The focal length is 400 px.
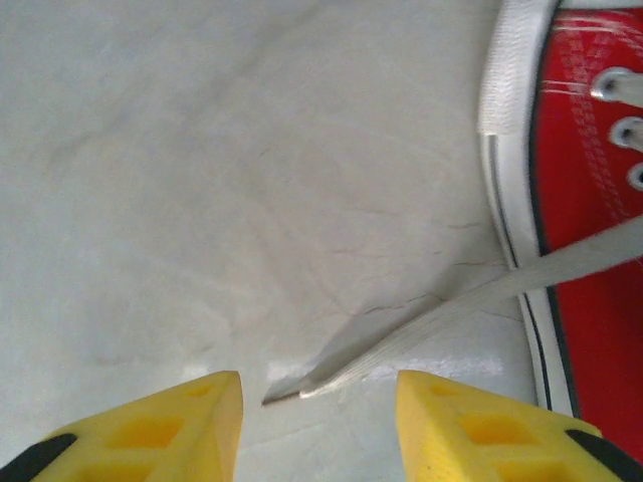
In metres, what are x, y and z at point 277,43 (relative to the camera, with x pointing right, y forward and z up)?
(-0.014, 0.140, 0.071)

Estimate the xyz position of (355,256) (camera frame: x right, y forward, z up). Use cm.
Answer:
(1.6, 15.9, -0.6)

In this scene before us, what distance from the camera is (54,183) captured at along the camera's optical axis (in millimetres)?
142

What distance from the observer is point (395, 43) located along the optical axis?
144mm

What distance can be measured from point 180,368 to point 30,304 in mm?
62

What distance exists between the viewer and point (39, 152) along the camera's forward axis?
0.14 m

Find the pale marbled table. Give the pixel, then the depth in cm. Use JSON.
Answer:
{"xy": [150, 181], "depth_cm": 14.5}

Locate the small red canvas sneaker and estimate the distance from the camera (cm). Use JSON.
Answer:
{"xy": [593, 301], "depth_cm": 13.5}

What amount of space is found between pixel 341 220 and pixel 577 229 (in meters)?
0.08

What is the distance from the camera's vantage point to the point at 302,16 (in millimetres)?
139

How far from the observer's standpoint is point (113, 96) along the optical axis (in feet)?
0.46

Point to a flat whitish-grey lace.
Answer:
(402, 336)

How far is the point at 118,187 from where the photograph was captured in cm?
14.5

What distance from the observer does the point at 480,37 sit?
14.7 centimetres

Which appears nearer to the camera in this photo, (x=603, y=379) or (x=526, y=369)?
(x=603, y=379)

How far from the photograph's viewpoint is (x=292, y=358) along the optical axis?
0.16m

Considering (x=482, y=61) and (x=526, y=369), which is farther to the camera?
(x=526, y=369)

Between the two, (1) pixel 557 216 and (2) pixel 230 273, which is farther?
(2) pixel 230 273

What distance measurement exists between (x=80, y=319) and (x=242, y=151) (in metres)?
0.09

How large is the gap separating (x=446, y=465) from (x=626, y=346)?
11.6cm
